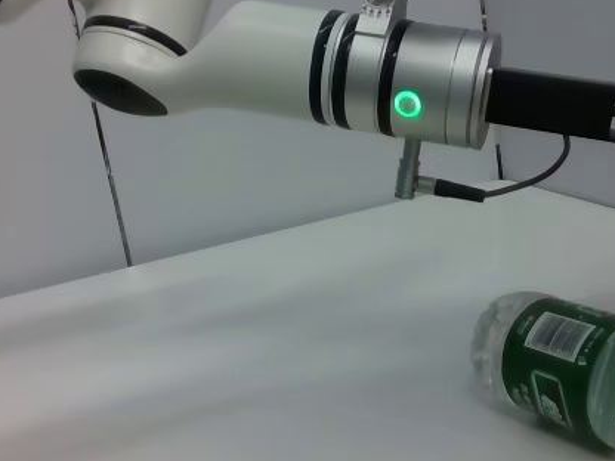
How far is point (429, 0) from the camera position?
895mm

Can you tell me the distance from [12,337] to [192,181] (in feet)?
0.773

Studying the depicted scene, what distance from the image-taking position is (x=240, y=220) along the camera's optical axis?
89.7cm

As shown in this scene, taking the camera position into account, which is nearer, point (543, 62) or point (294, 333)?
point (294, 333)

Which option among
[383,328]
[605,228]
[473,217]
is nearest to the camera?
[383,328]

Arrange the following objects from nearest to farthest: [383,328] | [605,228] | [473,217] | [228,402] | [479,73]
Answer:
[479,73] < [228,402] < [383,328] < [605,228] < [473,217]

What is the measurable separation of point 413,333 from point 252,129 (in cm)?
35.3

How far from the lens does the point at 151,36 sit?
472 mm

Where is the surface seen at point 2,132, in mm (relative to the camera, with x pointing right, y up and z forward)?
(-270, 88, 814)

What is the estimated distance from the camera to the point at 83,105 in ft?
2.723

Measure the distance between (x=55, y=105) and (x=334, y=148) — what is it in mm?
269

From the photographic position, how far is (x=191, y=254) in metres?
0.872

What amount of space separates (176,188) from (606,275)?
42.1 cm

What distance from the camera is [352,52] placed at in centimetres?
42.6

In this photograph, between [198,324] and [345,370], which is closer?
[345,370]

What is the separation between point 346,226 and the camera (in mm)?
878

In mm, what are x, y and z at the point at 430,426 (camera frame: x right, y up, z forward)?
(65, -103, 471)

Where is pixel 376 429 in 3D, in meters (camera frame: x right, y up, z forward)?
(0.037, -0.105, 0.477)

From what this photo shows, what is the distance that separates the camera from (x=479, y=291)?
0.648m

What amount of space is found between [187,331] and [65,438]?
6.01 inches

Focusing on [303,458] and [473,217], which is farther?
[473,217]

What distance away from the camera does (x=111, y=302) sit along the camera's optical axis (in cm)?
76.3

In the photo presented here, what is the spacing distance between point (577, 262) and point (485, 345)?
25.4 cm
